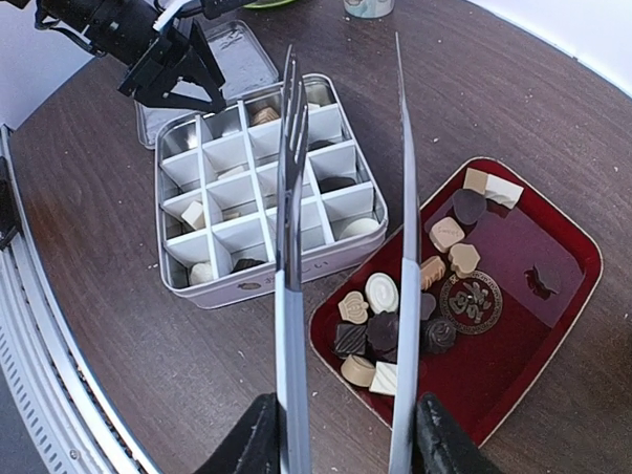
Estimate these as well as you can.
In a left-to-right scan of the image, is the dark red tray near (489, 368) met after or before the midpoint? after
Is it true that the part of the dark red tray near (489, 368) is anywhere but the left half of the image? yes
